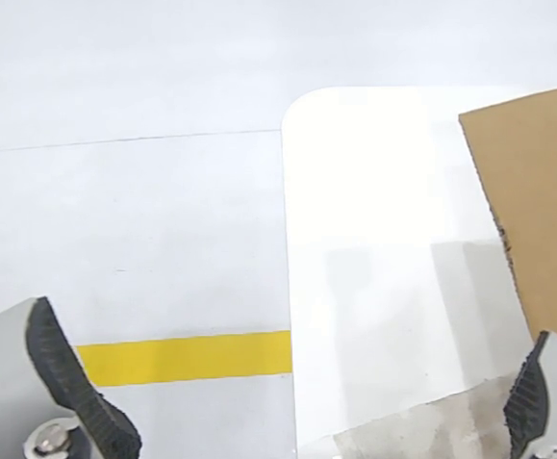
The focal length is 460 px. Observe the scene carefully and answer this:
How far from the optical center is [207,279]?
1.06 meters

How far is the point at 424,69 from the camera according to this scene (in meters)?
1.43

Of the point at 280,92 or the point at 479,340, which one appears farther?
the point at 280,92

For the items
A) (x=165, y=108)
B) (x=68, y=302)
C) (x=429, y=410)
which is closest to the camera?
(x=429, y=410)

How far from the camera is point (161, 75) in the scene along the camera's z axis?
145.4 cm

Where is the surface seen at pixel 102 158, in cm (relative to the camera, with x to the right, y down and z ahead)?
(-46.4, -18.4, 128.2)

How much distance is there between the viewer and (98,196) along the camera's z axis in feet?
3.97

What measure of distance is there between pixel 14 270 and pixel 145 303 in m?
0.34

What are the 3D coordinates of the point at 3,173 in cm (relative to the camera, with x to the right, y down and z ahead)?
(-72.4, -14.5, 126.9)

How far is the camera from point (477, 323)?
296 millimetres

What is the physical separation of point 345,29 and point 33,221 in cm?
108.1

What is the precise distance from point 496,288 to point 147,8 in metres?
1.64

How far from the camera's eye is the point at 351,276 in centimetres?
31.9

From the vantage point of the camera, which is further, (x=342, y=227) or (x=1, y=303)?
(x=1, y=303)

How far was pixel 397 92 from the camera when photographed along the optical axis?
0.42 m

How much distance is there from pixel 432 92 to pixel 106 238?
913 mm

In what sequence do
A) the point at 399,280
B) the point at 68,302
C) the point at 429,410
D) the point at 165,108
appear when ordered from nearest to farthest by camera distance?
1. the point at 429,410
2. the point at 399,280
3. the point at 68,302
4. the point at 165,108

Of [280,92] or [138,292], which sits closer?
[138,292]

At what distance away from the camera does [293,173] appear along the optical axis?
372 millimetres

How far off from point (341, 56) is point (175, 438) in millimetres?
1176

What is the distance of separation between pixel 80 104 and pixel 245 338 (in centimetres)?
87.8

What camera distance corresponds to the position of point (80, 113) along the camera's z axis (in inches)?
54.40

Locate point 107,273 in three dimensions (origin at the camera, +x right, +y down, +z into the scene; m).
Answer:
(-0.396, 0.102, 1.079)
